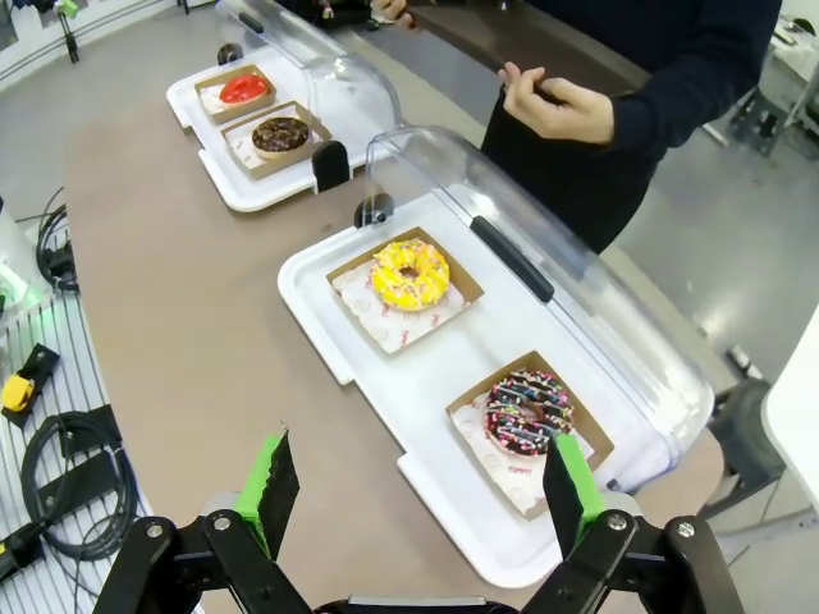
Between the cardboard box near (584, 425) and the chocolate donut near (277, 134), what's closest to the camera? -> The cardboard box
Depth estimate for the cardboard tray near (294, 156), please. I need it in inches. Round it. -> 26 inches
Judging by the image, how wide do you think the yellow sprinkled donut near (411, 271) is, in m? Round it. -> 0.09 meters
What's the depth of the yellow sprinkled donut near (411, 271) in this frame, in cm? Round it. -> 56 centimeters
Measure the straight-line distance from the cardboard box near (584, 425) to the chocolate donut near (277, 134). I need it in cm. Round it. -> 61 centimeters
